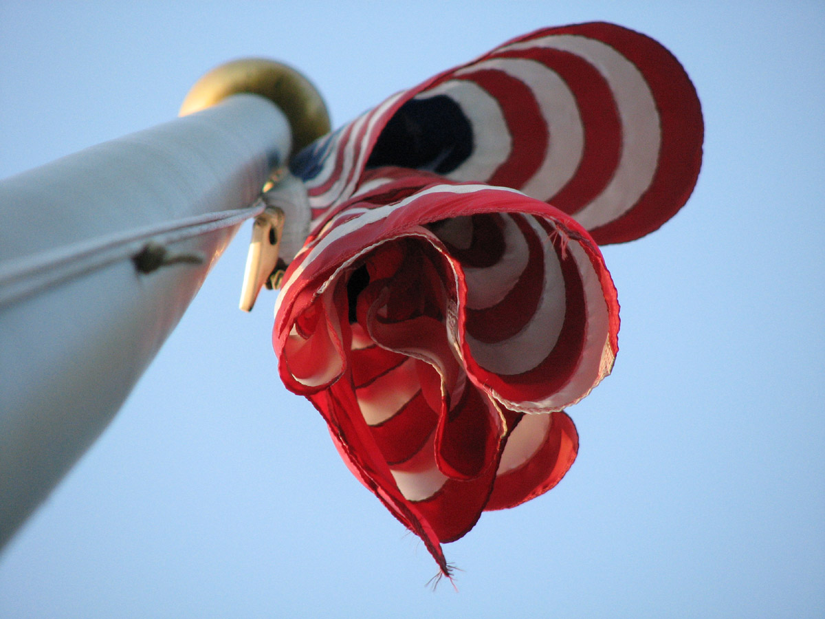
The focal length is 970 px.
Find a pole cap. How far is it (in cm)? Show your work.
Position in the image: (268, 87)
Edge pixels: (201, 78), (327, 112)
Span in pixels = √((327 − 201)² + (112 − 78)²) = 131 px
Physical span ≈ 14.0 cm
Distance from the camera = focal length × physical span / span in pixels = 970 × 14.0 / 131 = 103.7 cm
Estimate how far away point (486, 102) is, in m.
0.765
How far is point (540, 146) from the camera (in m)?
0.761
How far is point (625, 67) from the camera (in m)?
0.719
